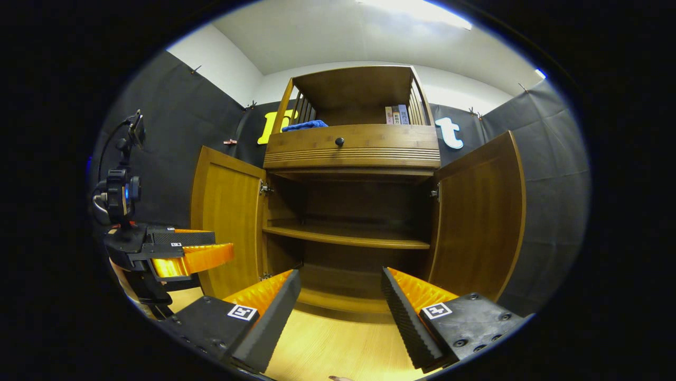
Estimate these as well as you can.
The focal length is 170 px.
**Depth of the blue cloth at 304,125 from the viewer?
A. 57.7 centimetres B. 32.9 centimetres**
A

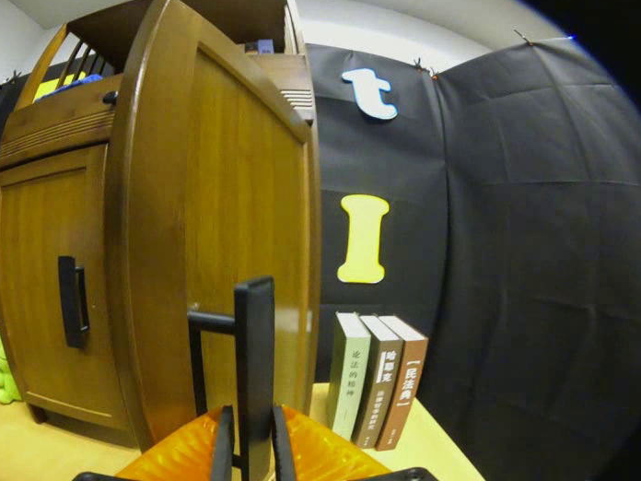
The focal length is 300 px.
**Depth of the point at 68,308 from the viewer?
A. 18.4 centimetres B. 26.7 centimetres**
B

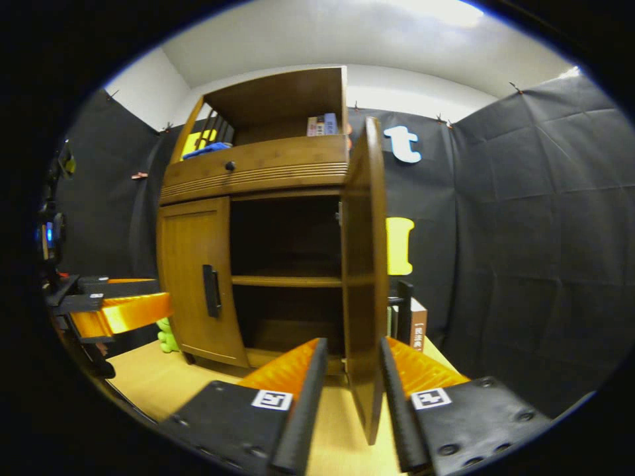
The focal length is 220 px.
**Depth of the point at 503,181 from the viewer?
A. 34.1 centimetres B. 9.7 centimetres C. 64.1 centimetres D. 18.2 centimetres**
C

